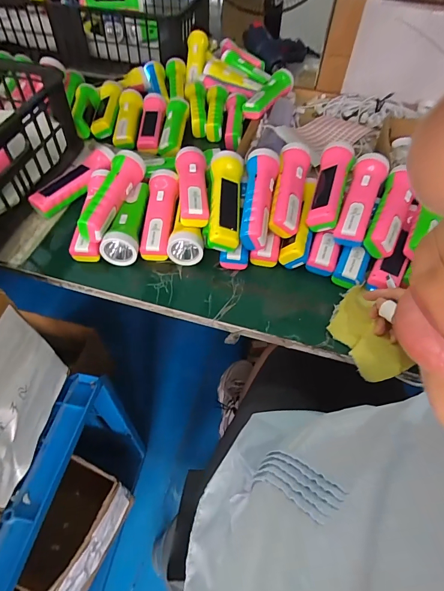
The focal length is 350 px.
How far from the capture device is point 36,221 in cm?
57.6

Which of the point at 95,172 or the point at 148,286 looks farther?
the point at 95,172

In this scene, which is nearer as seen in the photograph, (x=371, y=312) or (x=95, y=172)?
(x=371, y=312)

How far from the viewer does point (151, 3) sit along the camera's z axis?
1.20 metres

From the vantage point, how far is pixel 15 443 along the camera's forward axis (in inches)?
19.03

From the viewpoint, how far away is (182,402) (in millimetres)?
1365

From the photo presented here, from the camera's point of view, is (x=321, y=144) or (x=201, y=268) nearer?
(x=201, y=268)

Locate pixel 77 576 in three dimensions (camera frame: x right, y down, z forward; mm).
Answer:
(-303, 587, 727)

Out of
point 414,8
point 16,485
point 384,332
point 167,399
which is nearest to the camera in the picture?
point 384,332

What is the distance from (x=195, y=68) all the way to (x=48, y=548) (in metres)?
1.24

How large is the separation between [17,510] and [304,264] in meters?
0.54

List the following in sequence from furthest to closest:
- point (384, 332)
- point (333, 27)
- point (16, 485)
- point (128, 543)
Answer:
1. point (128, 543)
2. point (333, 27)
3. point (16, 485)
4. point (384, 332)

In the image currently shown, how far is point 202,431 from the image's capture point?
4.024 ft

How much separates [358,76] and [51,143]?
654 millimetres

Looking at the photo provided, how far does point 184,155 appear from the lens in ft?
1.87

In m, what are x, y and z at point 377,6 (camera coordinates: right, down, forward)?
(0.301, -0.561, 0.675)

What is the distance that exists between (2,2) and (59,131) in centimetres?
56.1

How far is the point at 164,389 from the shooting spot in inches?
53.26

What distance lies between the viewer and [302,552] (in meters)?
0.15

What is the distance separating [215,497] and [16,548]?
0.29 metres

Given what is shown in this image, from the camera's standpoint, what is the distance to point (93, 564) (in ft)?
2.57

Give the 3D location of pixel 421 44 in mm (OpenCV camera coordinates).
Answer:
(399, -503, 696)

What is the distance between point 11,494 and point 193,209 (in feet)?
1.57
